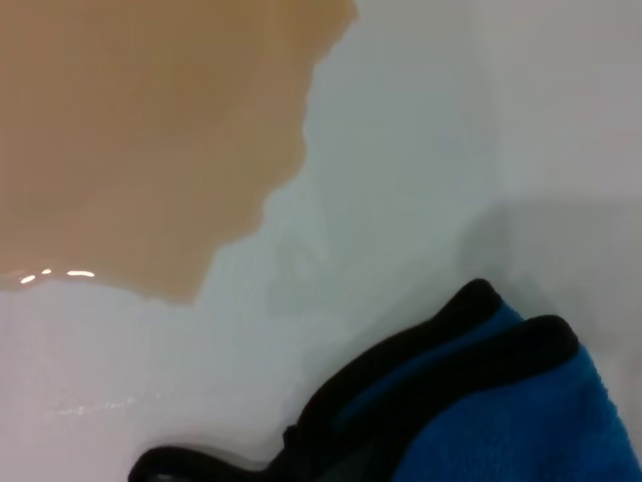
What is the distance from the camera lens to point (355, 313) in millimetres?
205

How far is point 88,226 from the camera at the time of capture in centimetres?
19.6

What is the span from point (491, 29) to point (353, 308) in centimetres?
10.5

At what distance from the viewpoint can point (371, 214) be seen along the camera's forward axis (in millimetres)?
206

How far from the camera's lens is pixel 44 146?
19.3 centimetres

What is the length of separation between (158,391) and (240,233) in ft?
0.189

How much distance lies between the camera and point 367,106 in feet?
0.673

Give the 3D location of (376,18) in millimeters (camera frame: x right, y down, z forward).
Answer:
(16, -74, 202)

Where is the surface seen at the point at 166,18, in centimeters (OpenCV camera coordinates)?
(-5.1, -7.1, 19.4)

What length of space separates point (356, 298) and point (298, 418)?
0.044m

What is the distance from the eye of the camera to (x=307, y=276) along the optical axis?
0.204 meters

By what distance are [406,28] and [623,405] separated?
0.153 meters

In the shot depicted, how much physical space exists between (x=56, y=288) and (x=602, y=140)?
19.0cm

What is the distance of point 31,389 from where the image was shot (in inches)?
7.70

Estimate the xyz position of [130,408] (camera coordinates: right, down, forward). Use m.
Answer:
(-0.064, 0.054, 0.198)

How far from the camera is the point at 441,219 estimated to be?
20.8 cm

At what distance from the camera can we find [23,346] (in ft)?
0.641

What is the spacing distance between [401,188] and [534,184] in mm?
47
